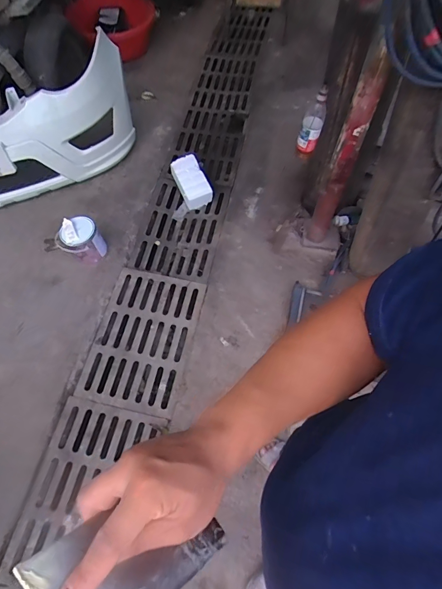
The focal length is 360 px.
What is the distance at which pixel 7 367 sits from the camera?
1545 millimetres

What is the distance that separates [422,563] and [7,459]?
156.6 cm

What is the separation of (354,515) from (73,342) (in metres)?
1.496

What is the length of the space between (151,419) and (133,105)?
1869 mm

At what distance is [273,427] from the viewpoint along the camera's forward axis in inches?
12.03

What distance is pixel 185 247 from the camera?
6.189 feet

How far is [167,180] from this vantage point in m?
2.174

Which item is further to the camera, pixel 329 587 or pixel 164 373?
pixel 164 373

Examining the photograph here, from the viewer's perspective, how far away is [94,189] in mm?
2053

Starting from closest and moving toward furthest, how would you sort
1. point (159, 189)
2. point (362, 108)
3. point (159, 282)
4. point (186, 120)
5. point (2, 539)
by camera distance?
1. point (362, 108)
2. point (2, 539)
3. point (159, 282)
4. point (159, 189)
5. point (186, 120)

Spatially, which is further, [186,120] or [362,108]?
[186,120]

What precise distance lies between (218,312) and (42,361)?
78.6 centimetres

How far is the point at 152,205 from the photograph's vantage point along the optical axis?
6.456ft

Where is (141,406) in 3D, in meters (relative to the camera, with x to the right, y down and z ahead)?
(-0.324, 0.455, 1.472)

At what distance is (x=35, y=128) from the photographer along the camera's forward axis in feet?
5.871

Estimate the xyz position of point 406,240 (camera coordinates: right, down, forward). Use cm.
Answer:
(71.7, -21.0, 140.4)

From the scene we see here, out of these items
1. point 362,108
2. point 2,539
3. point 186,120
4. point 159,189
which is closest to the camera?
point 362,108

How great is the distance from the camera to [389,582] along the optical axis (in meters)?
0.220

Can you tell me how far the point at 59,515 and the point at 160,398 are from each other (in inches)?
20.73

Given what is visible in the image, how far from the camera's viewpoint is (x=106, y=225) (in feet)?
6.301

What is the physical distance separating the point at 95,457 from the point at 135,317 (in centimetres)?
58.7

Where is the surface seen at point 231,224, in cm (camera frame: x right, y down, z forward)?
(5.2, -35.8, 185.3)

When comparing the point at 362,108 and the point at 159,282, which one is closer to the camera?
the point at 362,108
